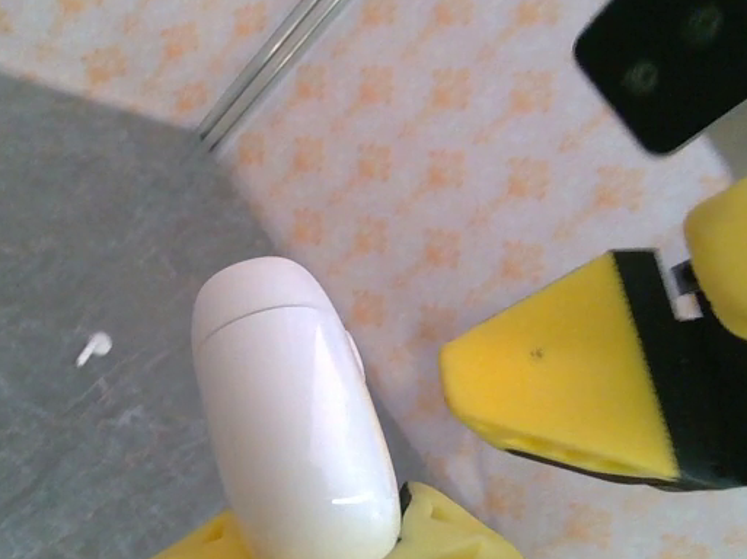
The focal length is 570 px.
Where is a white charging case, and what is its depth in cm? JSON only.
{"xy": [303, 460], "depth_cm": 6.2}
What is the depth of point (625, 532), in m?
0.628
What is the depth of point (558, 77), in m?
0.620
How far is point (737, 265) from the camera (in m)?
0.060
